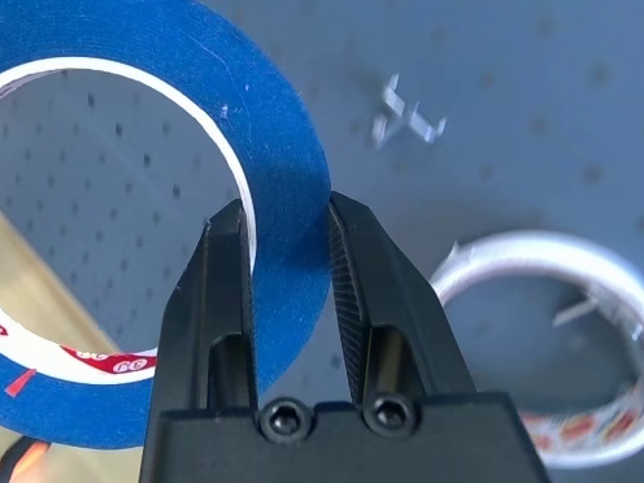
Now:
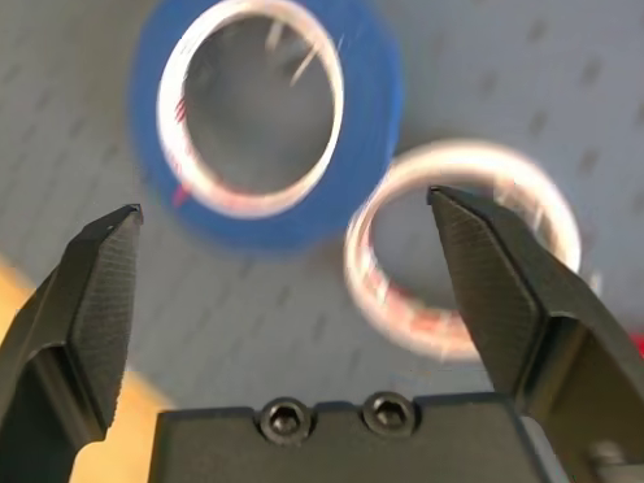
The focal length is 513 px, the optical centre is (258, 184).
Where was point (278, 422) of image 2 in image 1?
on the gripper
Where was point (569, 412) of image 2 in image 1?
on the gripper
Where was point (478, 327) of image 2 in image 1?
on the gripper
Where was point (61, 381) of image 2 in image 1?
on the gripper
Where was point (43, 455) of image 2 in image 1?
on the gripper
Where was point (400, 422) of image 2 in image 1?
on the gripper
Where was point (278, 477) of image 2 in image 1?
on the gripper
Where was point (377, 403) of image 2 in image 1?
on the gripper
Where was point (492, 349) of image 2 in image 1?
on the gripper
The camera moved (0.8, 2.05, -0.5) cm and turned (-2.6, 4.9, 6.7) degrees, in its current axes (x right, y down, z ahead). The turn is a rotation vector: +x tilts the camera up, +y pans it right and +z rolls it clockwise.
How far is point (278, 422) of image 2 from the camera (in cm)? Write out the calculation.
Same point in image 1: it moves with the camera, so can't triangulate
Depth by eye ≈ 6.6 cm
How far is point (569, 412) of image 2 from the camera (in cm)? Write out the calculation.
Same point in image 1: it moves with the camera, so can't triangulate
Depth by eye ≈ 8.3 cm
